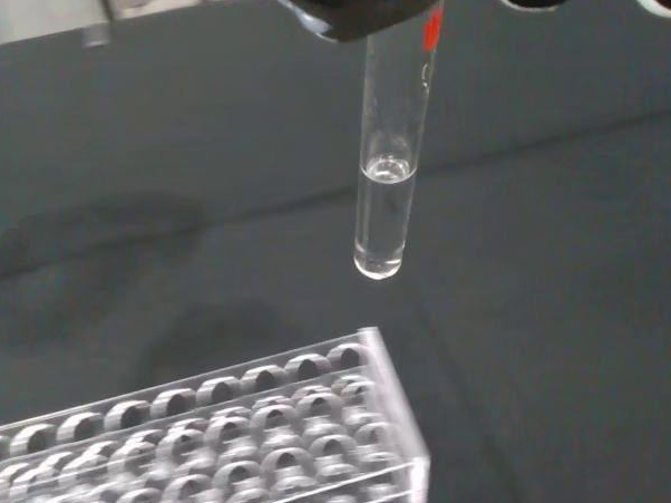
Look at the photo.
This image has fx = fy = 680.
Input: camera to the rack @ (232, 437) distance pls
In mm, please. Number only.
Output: 409
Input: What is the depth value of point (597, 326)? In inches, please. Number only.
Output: 18.4
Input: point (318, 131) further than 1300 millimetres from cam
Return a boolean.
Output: false
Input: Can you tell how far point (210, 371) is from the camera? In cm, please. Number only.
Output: 41.5
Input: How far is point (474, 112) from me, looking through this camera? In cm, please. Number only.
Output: 62.4
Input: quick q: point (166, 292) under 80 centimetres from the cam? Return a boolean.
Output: true
